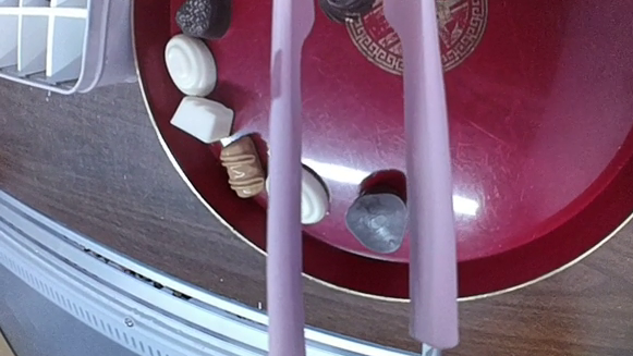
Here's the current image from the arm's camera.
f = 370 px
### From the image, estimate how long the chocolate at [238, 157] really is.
about 31 mm

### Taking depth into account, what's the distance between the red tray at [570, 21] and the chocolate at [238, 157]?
about 186 mm

